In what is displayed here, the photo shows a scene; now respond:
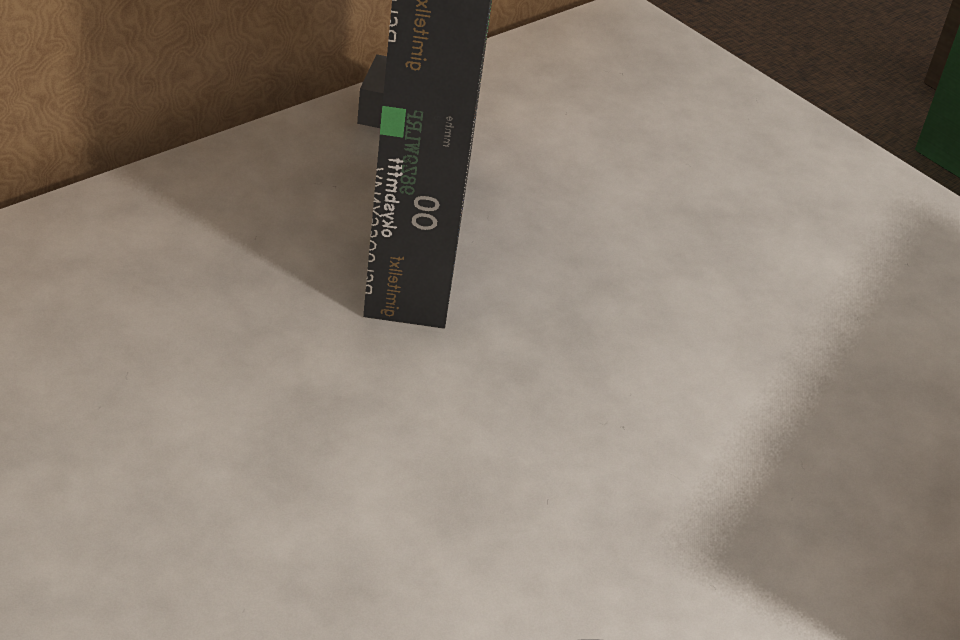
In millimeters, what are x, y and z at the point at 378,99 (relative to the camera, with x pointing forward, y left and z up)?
(1144, 74, 161)

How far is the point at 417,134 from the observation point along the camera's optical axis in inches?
35.58

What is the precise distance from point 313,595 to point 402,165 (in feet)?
0.842

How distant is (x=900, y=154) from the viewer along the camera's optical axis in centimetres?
269.6

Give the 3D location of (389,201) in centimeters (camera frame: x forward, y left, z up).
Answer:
(93.6, 5.4, 7.1)

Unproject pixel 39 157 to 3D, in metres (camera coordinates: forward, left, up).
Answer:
(1.068, 0.300, 0.111)

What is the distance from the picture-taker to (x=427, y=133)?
0.903m

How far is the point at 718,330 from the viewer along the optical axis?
1.029 metres

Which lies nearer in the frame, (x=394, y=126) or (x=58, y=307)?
(x=394, y=126)

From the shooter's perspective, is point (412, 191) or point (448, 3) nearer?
point (448, 3)

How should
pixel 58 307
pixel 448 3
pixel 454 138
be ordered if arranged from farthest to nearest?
pixel 58 307 > pixel 454 138 > pixel 448 3

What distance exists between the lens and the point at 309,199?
1084mm

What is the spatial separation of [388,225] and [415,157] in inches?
2.10

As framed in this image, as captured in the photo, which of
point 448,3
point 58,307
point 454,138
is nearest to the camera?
point 448,3

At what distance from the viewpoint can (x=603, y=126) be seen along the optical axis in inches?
47.15

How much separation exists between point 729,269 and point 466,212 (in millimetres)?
186

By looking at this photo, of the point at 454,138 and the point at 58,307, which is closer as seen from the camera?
the point at 454,138

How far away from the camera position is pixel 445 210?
937mm

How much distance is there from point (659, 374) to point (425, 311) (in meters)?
0.153

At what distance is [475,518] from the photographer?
87.9cm

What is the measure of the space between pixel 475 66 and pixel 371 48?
0.374 m

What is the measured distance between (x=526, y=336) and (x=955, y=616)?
31.0cm

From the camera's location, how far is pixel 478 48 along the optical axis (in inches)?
34.02
